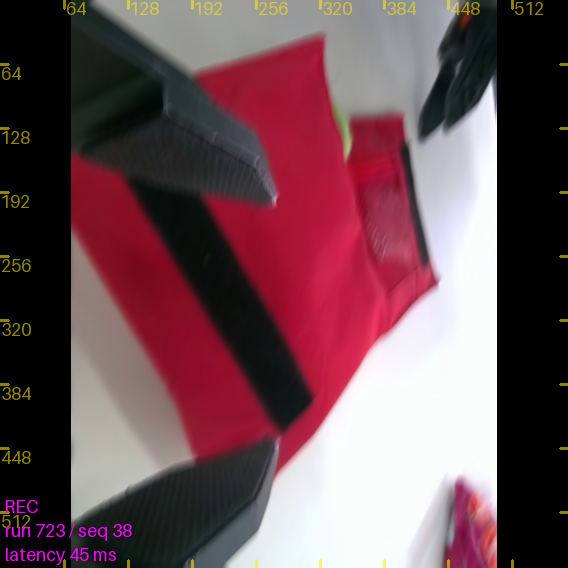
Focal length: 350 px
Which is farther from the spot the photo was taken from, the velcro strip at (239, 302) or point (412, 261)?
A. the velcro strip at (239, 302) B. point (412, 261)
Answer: B
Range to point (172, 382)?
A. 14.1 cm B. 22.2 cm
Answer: A
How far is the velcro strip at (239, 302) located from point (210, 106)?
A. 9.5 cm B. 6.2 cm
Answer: A
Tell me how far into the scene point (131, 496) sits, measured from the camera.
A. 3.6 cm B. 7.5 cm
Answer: B
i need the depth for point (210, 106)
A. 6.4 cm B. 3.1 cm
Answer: A
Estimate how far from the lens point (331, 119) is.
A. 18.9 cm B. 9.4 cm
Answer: A
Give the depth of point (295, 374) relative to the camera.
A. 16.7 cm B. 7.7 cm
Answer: A
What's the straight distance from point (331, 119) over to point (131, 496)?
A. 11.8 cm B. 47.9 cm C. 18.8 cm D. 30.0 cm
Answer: C
